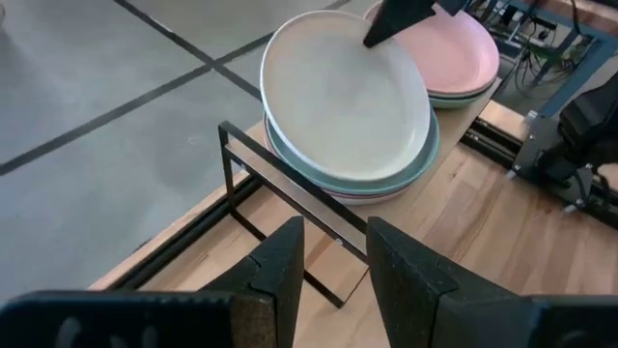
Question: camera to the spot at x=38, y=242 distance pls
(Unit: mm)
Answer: It's about 1246 mm away.

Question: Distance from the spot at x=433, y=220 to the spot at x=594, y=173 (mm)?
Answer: Close to 340 mm.

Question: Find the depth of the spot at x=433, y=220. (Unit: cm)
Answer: The spot at x=433, y=220 sits about 49.9 cm away.

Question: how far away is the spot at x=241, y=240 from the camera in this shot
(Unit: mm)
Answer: 441 mm from the camera.

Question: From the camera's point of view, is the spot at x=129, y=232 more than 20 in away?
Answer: yes

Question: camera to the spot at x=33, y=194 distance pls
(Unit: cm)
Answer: Somewhere near 137.4 cm.

